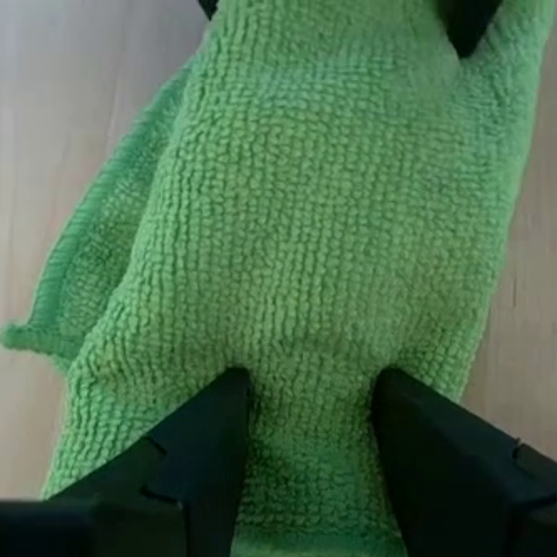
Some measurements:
(1) How much left-right adjustment before the fingers are lined up with the green towel at (280, 248) in cm? Reply in plain English.
Solution: It comes to 0.8cm to the left.
